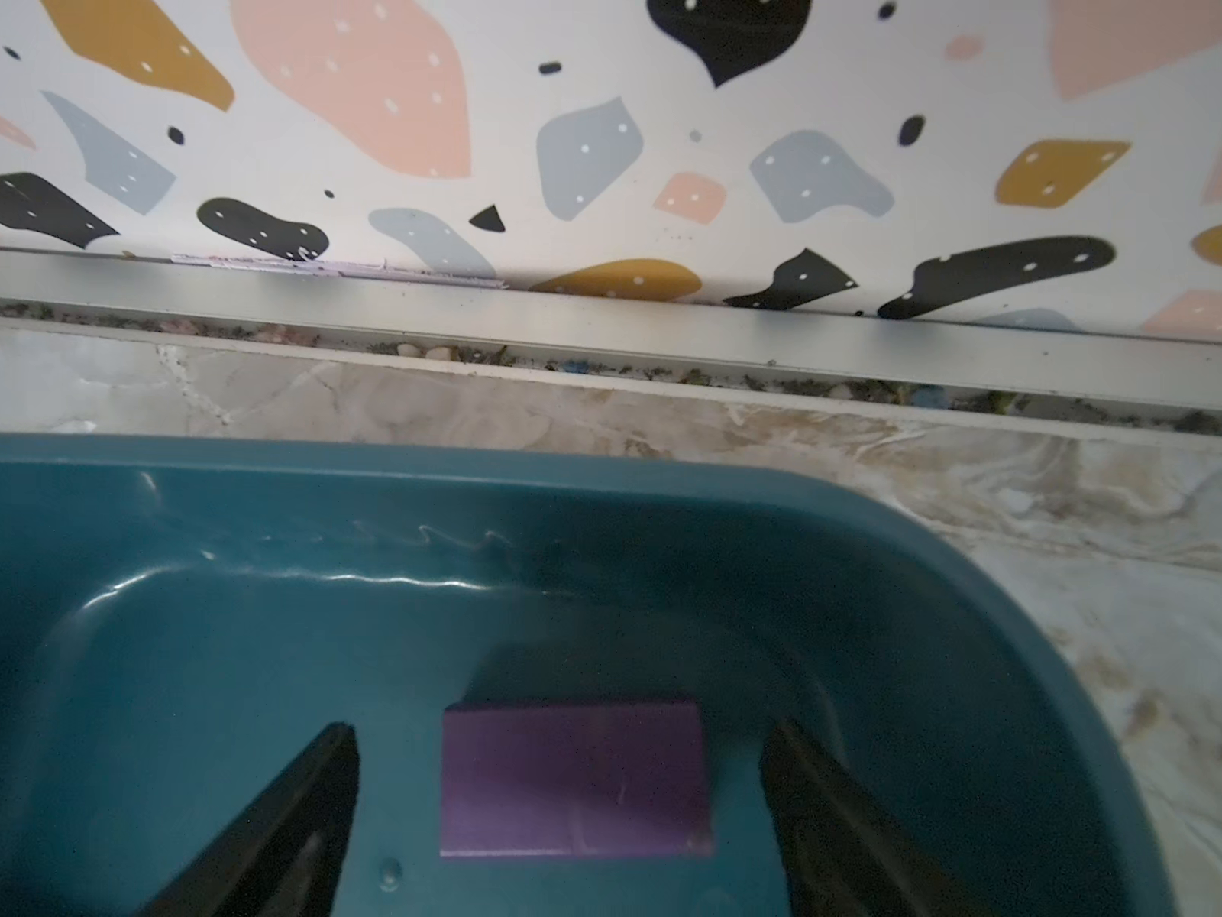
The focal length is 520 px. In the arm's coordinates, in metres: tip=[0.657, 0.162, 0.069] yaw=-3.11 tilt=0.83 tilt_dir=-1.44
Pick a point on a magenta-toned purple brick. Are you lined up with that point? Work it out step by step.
Magenta-toned purple brick: at (560, 778)
Going straight down, the gripper lands at: (579, 731)
Offset right in the image ≈ -0.004 m
Offset up in the image ≈ -0.009 m
Image right, in the arm's axes = (cos(yaw), sin(yaw)) = (cos(-3.11), sin(-3.11)) = (-1.000, -0.032)
Image up, in the arm's axes = (-sin(yaw), cos(yaw)) = (0.032, -1.000)
Move = offset right × image right + offset up × image up = -0.004 × (-1.000, -0.032) + (-0.009) × (0.032, -1.000) = (0.004, 0.009) m
Target = tip + move = (0.657, 0.162) + (0.004, 0.009) = (0.661, 0.171) m
Distance to move = √(0.004² + 0.009²) = 0.010 m
Lined up (within 0.02 m)? 0.010 < 0.02, so yes
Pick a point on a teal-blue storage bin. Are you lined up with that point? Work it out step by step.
Teal-blue storage bin: at (117, 609)
Going straight down, the gripper lands at: (579, 731)
Offset right in the image ≈ -0.134 m
Offset up in the image ≈ 0.026 m
Image right, in the arm's axes = (cos(yaw), sin(yaw)) = (cos(-3.11), sin(-3.11)) = (-1.000, -0.032)
Image up, in the arm's axes = (-sin(yaw), cos(yaw)) = (0.032, -1.000)
Move = offset right × image right + offset up × image up = -0.134 × (-1.000, -0.032) + 0.026 × (0.032, -1.000) = (0.135, -0.022) m
Target = tip + move = (0.657, 0.162) + (0.135, -0.022) = (0.792, 0.140) m
Distance to move = √(0.135² + (-0.022)²) = 0.137 m
Lined up (within 0.02 m)? 0.137 ≥ 0.02, so no
